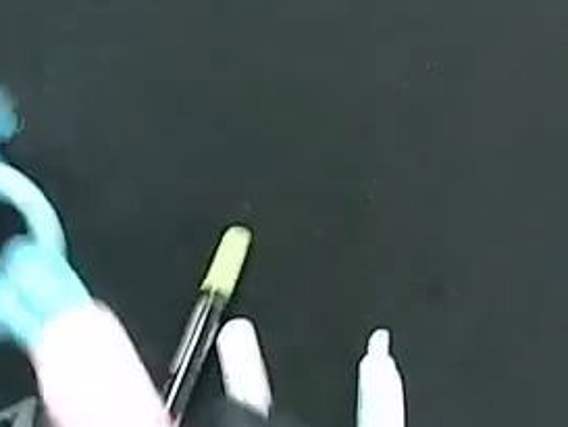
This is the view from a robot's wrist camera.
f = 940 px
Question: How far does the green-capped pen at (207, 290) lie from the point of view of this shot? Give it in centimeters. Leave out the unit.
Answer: 30.6

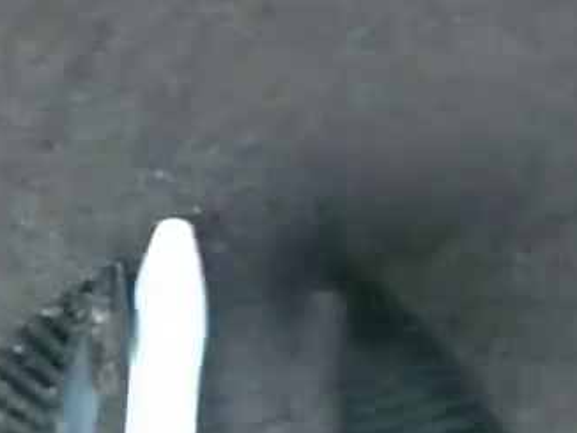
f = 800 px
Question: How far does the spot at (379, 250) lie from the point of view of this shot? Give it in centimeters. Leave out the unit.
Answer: 12.9

